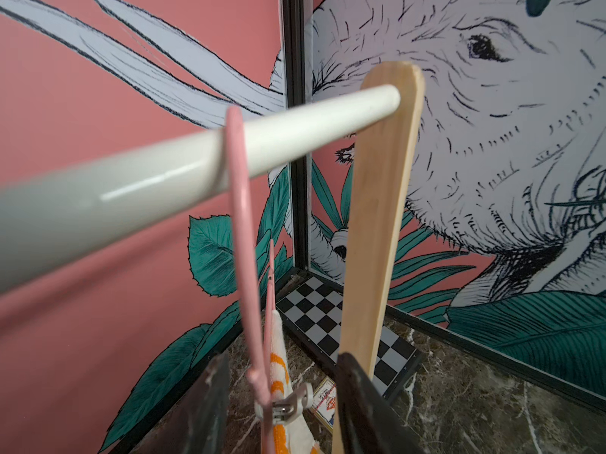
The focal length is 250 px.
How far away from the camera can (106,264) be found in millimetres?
331

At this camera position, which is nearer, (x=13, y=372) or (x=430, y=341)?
(x=13, y=372)

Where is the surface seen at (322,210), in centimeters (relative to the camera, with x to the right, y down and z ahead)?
(4.7, -4.4, 69.0)

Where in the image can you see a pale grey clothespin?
[286,405]

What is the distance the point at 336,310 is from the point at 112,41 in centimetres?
55.9

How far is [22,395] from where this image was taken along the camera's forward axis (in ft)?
0.921

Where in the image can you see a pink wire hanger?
[242,236]

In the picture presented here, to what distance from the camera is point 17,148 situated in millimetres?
235

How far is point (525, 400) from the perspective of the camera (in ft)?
1.472

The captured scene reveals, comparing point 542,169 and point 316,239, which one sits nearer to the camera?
point 542,169

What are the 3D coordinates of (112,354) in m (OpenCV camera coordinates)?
(-0.290, 0.182, 0.364)

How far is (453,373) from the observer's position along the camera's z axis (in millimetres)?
483

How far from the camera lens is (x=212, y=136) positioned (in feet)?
0.163

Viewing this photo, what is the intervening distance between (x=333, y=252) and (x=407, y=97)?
61.9cm

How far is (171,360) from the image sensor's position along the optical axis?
0.463m

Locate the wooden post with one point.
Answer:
(374, 236)

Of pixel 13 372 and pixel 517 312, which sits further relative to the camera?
pixel 517 312

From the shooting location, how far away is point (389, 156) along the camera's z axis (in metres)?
0.130

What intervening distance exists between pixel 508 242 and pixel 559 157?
0.142m

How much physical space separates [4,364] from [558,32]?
767 mm
